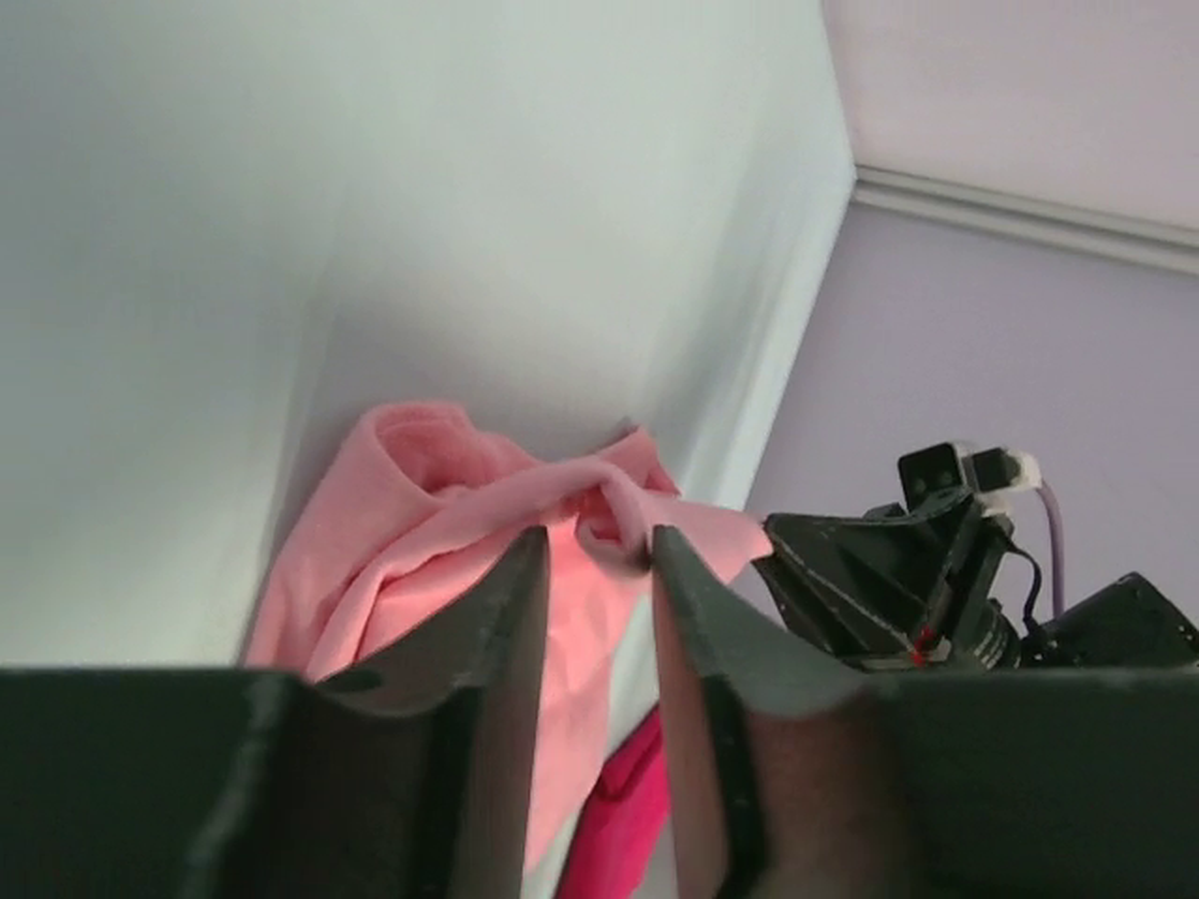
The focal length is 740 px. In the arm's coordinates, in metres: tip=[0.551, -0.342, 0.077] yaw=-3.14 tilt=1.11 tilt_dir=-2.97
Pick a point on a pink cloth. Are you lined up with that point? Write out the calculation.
Pink cloth: at (422, 501)
Spot straight below the gripper: (402, 461)
Gap right in the picture ≈ -0.005 m (as if seen from straight overhead; perspective puts the point's pixel right of the landing spot)
Gap up in the picture ≈ -0.005 m
Picture right, in the arm's axes = (cos(yaw), sin(yaw)) = (cos(-3.14), sin(-3.14)) = (-1.000, -0.002)
Picture up, in the arm's axes = (-sin(yaw), cos(yaw)) = (0.002, -1.000)
Move = gap right × picture right + gap up × picture up = -0.005 × (-1.000, -0.002) + (-0.005) × (0.002, -1.000) = (0.005, 0.005) m
Target = tip + move = (0.551, -0.342) + (0.005, 0.005) = (0.556, -0.337) m
Length of the move = √(0.005² + 0.005²) = 0.007 m
Lined up (within 0.02 m)? 0.007 < 0.02, so yes
